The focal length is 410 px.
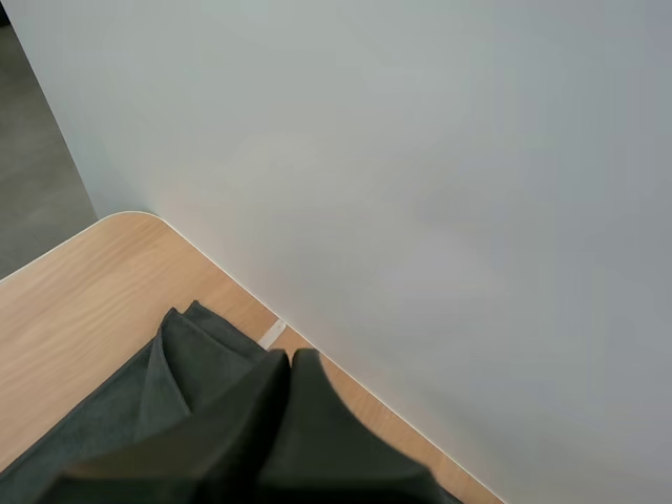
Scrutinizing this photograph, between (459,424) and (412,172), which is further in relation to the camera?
(459,424)

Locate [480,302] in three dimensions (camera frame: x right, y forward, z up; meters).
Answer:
(0.077, 0.221, -0.025)

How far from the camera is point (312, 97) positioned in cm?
19.7

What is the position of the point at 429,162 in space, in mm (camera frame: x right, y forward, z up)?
(41, 181, 42)

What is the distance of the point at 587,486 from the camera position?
10.88 inches

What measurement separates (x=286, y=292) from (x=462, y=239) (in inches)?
7.82

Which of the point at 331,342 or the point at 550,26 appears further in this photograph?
the point at 331,342

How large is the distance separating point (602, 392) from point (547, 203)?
4.60 inches

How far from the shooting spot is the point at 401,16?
0.149 m

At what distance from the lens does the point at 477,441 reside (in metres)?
0.329

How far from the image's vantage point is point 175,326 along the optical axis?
0.375 metres

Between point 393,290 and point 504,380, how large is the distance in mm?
89

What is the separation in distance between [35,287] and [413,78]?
0.384 m

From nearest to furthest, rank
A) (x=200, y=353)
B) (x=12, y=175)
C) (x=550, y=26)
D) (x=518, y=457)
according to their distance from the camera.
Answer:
(x=550, y=26) → (x=518, y=457) → (x=200, y=353) → (x=12, y=175)

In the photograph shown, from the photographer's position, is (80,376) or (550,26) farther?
(80,376)

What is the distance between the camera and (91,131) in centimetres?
39.5

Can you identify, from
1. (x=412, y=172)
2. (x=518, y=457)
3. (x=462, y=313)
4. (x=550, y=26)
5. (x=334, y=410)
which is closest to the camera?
(x=334, y=410)

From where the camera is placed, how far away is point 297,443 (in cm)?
6.4

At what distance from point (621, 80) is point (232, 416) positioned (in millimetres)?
150

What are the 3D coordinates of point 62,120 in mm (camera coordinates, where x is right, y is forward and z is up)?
(-289, 422, 142)

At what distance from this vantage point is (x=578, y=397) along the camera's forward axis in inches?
8.78

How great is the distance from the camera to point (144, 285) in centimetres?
39.6

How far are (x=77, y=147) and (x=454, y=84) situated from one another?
45.2 centimetres
